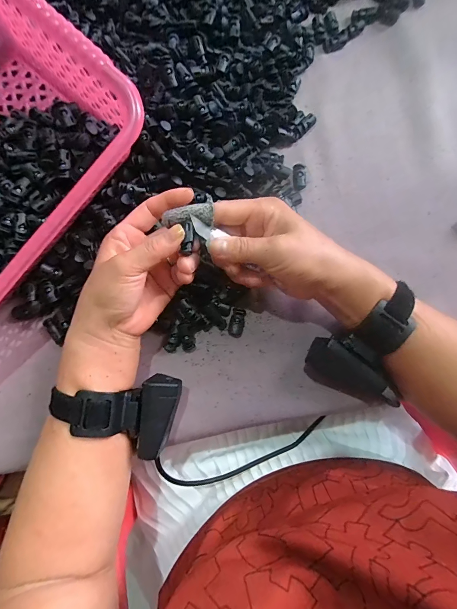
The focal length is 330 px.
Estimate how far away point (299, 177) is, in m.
0.37
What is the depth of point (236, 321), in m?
0.33
